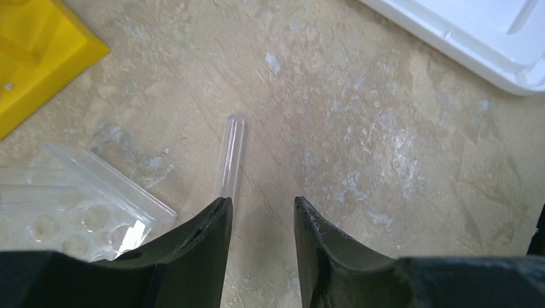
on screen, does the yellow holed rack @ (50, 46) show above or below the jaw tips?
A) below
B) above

B

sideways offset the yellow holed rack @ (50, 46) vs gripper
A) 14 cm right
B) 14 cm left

B

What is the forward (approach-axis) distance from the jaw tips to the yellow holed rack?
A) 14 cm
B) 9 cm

B

